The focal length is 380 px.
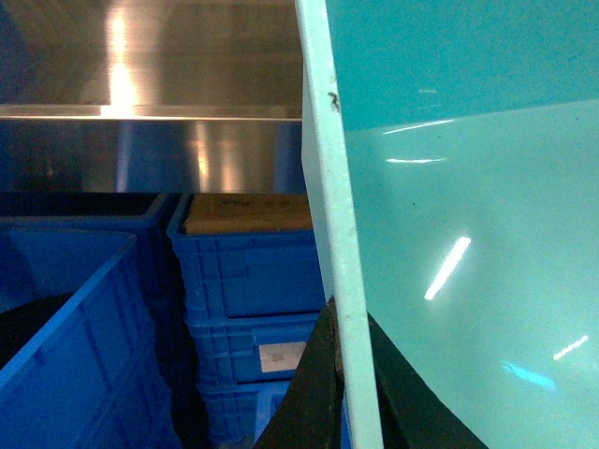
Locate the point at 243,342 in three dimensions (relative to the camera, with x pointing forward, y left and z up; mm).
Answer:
(593, 101, -170)

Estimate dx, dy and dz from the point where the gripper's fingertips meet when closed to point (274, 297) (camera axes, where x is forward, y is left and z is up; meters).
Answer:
(0.465, 0.059, -0.072)

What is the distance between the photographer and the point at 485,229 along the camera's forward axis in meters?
0.167

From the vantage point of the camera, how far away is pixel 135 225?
1.861 ft

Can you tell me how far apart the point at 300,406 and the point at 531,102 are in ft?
0.576

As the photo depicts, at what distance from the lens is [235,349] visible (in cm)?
59.8

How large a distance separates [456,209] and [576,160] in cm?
6.3

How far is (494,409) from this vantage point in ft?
0.501

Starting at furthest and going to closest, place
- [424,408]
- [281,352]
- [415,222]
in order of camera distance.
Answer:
[281,352]
[415,222]
[424,408]

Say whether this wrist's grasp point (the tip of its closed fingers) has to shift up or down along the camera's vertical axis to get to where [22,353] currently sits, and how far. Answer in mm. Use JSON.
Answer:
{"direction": "down", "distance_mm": 84}

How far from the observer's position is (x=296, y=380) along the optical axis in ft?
0.236

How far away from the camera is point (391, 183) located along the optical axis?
0.164 meters

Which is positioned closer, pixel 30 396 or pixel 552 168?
pixel 552 168

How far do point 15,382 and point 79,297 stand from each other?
0.363 feet

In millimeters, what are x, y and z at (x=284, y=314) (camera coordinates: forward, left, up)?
(587, 37, -124)

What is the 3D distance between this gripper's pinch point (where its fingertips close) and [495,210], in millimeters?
106

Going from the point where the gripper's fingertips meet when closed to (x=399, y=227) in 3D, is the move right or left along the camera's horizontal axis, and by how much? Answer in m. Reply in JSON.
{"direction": "right", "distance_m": 0.029}

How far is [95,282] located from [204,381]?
0.278 meters

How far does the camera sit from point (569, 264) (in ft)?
0.546

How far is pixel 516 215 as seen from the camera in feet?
0.554

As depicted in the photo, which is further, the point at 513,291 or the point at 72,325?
the point at 72,325

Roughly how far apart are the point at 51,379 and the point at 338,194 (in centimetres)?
40.9

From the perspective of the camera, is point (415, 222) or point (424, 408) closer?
point (424, 408)

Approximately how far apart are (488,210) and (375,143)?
58 mm

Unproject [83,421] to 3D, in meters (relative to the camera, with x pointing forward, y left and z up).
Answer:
(0.409, 0.243, -0.203)

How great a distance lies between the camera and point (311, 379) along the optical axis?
71 mm

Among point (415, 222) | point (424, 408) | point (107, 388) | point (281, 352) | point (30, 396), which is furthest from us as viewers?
point (281, 352)
